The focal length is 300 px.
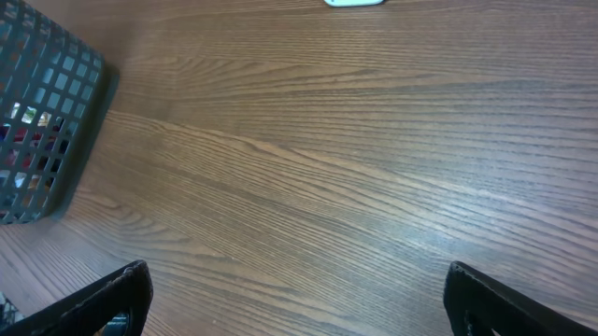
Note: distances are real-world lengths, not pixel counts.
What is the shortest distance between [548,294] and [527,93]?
188 mm

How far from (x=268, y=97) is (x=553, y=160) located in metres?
0.336

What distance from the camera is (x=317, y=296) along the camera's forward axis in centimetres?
34.0

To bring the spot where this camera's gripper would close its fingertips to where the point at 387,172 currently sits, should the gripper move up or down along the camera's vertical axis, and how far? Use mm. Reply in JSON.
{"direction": "up", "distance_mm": 29}

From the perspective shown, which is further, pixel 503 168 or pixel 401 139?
pixel 401 139

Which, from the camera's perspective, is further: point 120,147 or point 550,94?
point 120,147

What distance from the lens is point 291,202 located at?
0.383 m

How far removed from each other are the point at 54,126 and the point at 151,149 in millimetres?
181

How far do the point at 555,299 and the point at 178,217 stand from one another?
45.0cm

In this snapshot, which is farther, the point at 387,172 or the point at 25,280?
the point at 25,280

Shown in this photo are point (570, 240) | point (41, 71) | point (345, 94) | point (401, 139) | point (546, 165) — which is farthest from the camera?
point (41, 71)

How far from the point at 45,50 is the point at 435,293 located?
0.667m

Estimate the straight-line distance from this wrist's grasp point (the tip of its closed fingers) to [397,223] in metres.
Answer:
0.253

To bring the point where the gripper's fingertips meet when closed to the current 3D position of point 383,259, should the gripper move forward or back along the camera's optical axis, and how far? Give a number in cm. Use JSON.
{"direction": "forward", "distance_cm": 22.5}

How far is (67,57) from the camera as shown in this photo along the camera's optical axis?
0.528 meters

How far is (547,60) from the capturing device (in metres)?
0.299

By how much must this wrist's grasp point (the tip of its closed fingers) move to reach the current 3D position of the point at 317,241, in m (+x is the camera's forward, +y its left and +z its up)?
(0.262, -0.025, -0.053)

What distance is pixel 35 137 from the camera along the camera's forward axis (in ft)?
1.680

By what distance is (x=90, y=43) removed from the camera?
2.369 feet

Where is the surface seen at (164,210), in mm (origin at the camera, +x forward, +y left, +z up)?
(478, 208, -70)

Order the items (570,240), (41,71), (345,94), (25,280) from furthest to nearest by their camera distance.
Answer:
(25,280), (41,71), (345,94), (570,240)

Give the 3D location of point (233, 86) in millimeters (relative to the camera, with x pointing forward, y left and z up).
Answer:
(479, 100, 127)

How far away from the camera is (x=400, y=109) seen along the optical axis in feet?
1.153

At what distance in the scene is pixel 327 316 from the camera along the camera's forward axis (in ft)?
1.083

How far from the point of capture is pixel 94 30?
2.391ft

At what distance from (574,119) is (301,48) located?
1.061 ft

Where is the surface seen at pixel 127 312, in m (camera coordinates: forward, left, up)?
(0.082, 0.046, -0.040)
